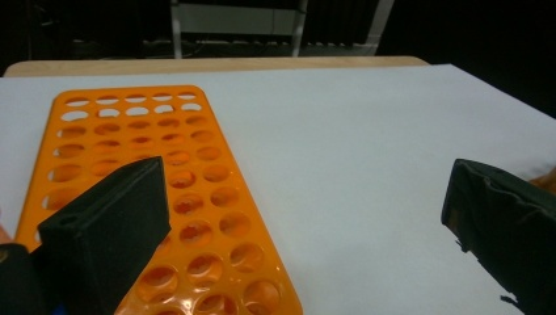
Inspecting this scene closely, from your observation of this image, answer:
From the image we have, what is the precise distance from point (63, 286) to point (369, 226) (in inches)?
8.92

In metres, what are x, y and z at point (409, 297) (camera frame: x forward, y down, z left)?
(0.201, 0.099, -0.094)

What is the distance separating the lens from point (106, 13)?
1490mm

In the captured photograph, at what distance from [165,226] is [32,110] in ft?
1.021

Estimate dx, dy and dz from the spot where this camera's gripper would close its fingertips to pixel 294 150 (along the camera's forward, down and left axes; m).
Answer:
(0.198, -0.016, -0.008)

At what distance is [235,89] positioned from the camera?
0.395 meters

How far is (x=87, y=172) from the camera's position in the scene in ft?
0.597

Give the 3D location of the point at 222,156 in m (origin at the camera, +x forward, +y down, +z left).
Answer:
(0.213, -0.001, 0.042)

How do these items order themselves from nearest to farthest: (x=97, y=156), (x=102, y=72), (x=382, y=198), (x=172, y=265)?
(x=172, y=265), (x=97, y=156), (x=382, y=198), (x=102, y=72)

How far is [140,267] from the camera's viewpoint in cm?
7.5

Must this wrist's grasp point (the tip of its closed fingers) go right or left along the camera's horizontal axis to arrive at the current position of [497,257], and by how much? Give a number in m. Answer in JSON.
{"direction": "right", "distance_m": 0.044}

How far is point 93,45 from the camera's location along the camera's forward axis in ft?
5.547

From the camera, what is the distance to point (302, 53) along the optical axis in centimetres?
229.9

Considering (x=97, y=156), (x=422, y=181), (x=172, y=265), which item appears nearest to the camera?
(x=172, y=265)

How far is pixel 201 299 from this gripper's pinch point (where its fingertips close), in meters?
0.078

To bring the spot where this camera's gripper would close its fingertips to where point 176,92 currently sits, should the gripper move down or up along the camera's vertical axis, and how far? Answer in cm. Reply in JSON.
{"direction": "up", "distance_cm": 7.1}

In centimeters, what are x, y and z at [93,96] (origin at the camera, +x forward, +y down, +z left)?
(24.9, -5.4, 16.3)

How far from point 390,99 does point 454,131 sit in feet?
0.341

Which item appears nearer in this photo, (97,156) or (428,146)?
(97,156)

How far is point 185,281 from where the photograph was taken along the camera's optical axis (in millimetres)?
139

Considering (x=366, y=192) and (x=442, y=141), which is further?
(x=442, y=141)

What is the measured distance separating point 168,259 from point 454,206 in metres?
0.131

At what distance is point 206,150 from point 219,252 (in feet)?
0.294

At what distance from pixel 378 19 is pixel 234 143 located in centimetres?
270.0

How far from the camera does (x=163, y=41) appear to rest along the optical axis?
1.940m

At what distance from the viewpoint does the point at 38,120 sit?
285 millimetres
